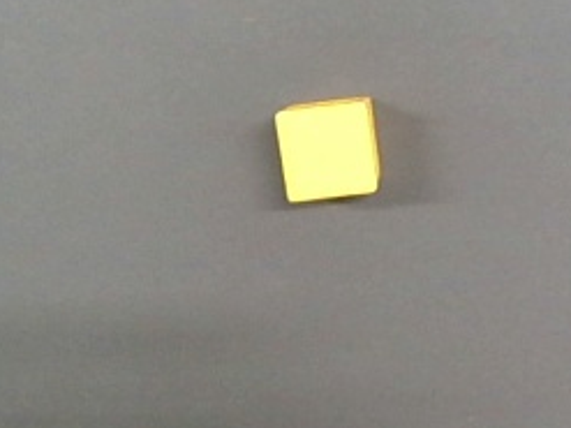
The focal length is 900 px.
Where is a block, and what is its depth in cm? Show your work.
Pixel: (329, 137)
Endpoints: (322, 103), (334, 197)
Size in the image = √((334 - 322)² + (197 - 103)²) = 95 px
Physical size ≈ 5.2 cm
Depth = focal length · physical size / size in the image = 900 · 5.2 / 95 = 49.3 cm
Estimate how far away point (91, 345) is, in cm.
57.0
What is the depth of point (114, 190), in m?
0.546
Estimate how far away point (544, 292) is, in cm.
56.1
